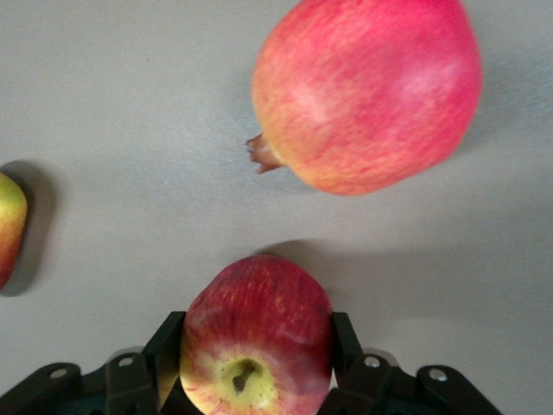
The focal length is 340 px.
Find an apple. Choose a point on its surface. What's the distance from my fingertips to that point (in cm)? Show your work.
Where the fingertips would meet: pixel (258, 337), depth ~ 16.4 cm
Apple: pixel (256, 345), depth ~ 12.4 cm
Forward = object depth - fingertip depth = 12.4 - 16.4 = -4.0 cm
Right of the fingertips ~ 0.2 cm
Down from the fingertips ~ -1.2 cm
Distance = sqrt(forward**2 + right**2 + down**2) = sqrt((-4.0)**2 + 0.2**2 + (-1.2)**2) = 4.2 cm
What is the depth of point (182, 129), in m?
0.183
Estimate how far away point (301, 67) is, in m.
0.095
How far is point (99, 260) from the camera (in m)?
0.221
